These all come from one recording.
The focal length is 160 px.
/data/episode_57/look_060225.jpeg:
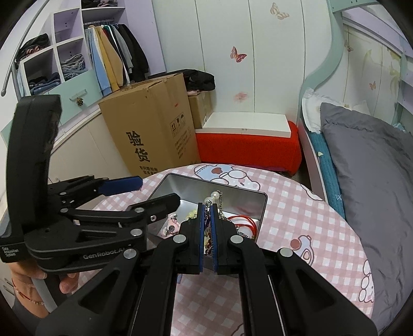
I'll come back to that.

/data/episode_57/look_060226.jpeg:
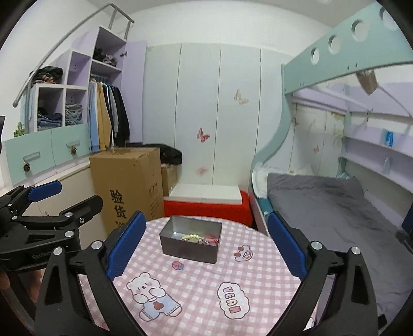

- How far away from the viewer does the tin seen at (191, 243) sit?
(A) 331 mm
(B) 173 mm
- (A)
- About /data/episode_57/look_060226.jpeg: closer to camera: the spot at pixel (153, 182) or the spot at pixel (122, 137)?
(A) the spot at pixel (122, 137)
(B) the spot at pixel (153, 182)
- (B)
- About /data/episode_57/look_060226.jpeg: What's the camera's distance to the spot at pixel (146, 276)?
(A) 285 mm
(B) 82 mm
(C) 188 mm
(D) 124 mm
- (A)
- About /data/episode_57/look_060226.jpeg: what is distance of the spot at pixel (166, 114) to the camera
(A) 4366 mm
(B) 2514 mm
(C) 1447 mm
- (C)
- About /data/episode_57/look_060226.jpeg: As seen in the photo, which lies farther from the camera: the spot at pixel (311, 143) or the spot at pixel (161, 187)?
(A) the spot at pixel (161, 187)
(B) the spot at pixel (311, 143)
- (B)
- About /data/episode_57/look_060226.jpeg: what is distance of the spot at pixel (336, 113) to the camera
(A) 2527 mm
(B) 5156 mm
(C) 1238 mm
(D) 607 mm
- (C)
